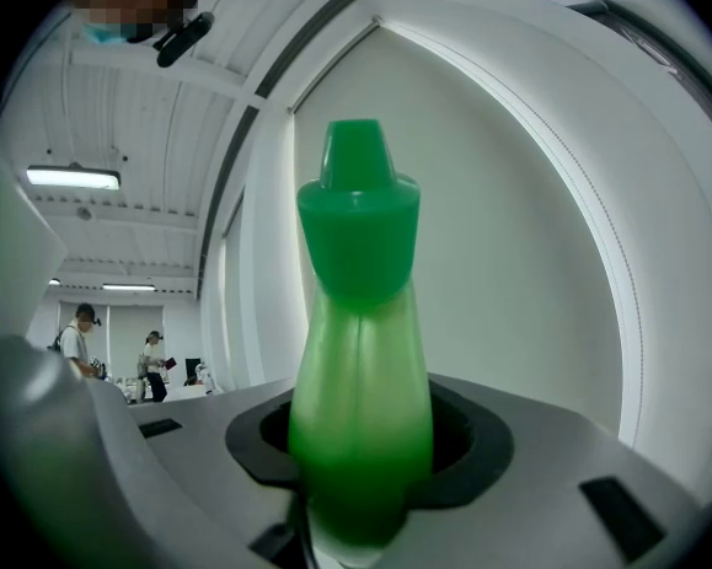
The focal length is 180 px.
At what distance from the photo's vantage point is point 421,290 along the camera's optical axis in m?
0.37

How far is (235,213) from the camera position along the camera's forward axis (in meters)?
1.73

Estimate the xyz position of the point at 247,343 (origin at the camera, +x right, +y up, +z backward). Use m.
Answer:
(-0.414, -0.227, -0.646)

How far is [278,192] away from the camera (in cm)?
76.3

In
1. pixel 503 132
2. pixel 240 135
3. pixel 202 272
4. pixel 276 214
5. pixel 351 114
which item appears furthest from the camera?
pixel 202 272

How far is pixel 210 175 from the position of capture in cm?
138.6

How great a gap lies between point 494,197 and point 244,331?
0.88m

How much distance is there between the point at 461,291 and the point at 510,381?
0.607 feet

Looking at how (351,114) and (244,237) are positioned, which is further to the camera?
(244,237)

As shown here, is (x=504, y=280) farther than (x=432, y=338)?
No

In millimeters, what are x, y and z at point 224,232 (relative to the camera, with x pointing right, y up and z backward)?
(-1635, 624, -2000)

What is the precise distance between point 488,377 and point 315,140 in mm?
1030

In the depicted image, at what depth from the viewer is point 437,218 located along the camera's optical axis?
13.58 inches

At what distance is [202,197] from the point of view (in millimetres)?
1596

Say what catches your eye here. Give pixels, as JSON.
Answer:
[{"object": "tapered green cap", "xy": [359, 236]}]

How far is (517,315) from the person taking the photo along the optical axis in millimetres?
243

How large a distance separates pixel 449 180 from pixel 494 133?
140mm

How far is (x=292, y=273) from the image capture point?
708 millimetres
